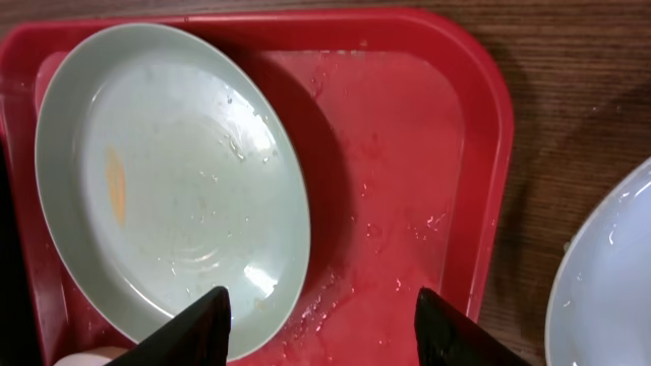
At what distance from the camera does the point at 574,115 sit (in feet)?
0.40

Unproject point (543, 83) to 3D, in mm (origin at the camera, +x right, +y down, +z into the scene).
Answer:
(84, -37, 124)

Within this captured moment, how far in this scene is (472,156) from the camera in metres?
0.13

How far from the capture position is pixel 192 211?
0.617 ft

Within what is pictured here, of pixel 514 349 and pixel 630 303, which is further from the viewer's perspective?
pixel 514 349

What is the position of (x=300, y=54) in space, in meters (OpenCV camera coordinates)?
(-0.010, -0.058, 0.151)

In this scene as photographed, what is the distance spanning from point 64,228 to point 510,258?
0.25 meters

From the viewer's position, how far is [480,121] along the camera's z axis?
126 millimetres

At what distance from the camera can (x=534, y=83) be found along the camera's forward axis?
125 mm

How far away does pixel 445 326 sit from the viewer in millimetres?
72

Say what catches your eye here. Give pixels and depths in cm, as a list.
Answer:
- tray [408, 174]: 14.6 cm
- pale blue plate [610, 275]: 12.3 cm

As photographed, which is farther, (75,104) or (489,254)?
(75,104)

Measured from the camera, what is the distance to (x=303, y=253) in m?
0.15

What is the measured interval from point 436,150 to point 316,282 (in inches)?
3.54

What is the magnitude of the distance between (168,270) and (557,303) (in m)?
0.20

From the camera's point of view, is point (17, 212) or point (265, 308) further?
point (17, 212)

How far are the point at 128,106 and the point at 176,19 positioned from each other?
6.2 cm

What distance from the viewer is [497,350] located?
2.36 inches
